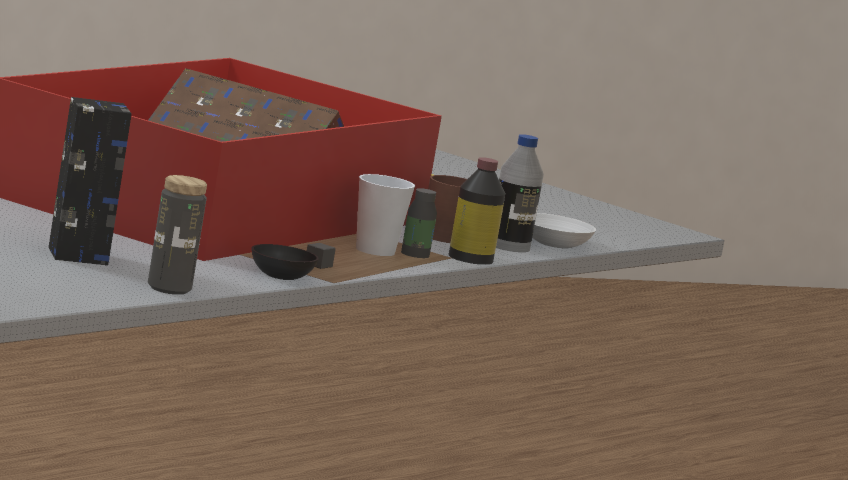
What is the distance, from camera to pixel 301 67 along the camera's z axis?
7.717 metres

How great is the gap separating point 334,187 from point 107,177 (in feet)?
1.654

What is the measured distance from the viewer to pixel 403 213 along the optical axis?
4822 millimetres

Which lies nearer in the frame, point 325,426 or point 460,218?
point 460,218

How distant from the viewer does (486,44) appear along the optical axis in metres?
7.948

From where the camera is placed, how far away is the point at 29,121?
15.527 ft

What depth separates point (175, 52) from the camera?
7.546 m

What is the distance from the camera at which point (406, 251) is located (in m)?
4.859

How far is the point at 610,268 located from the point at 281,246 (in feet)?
2.334

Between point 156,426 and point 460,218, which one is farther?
point 156,426

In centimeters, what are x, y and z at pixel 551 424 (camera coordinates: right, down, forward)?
(26.3, 38.1, 682.4)

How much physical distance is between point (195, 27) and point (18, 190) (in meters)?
2.831

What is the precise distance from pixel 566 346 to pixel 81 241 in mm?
3168

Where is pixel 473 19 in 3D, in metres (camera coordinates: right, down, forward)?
(0.119, -0.528, 7.911)

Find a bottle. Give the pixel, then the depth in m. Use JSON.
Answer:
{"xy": [478, 215], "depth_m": 4.867}

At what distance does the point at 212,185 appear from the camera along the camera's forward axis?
15.029 ft

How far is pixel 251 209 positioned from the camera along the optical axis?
4675mm

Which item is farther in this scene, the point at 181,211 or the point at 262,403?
the point at 262,403
